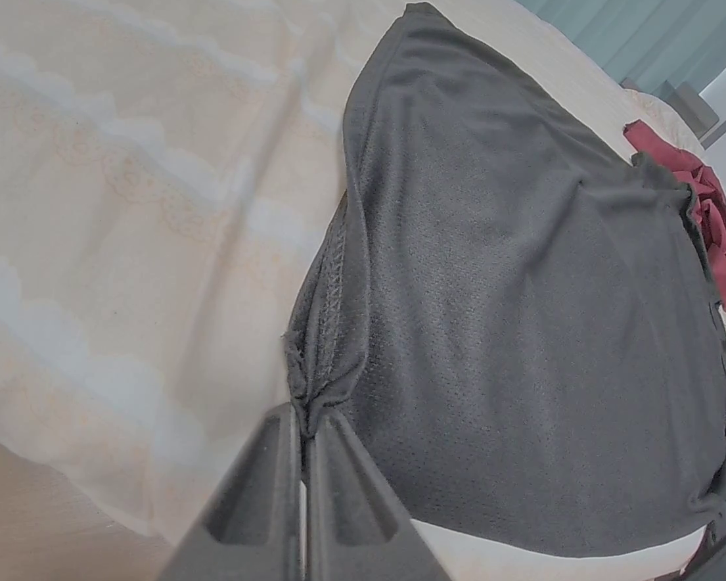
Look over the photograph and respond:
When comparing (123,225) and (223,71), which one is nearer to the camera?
(123,225)

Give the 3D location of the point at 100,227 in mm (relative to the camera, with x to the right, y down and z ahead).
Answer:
(-84, -18, 89)

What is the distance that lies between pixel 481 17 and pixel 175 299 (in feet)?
2.09

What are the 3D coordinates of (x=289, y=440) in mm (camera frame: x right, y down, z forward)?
(-16, 35, 77)

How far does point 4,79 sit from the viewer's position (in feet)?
0.26

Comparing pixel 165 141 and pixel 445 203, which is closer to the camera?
pixel 165 141

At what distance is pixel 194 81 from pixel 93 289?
11.1cm

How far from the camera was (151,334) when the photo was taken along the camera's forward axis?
0.09 metres

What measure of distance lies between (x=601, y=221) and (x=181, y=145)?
291 mm

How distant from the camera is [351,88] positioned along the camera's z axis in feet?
0.57

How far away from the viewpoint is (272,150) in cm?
13.2

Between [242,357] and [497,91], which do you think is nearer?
[242,357]

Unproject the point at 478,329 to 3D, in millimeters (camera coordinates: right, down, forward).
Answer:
(47, 17, 141)

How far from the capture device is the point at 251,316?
10.4cm

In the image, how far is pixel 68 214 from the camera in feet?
0.28

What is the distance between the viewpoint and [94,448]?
7.7 centimetres

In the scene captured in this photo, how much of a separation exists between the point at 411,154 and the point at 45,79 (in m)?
0.18

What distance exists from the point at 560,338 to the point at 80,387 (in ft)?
0.66

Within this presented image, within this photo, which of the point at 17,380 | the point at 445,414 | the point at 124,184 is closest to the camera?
the point at 17,380

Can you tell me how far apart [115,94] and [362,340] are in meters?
0.14

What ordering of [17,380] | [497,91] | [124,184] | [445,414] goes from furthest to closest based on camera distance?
1. [497,91]
2. [445,414]
3. [124,184]
4. [17,380]

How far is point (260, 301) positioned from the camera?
0.351 ft

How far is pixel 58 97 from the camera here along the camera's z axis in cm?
9.2
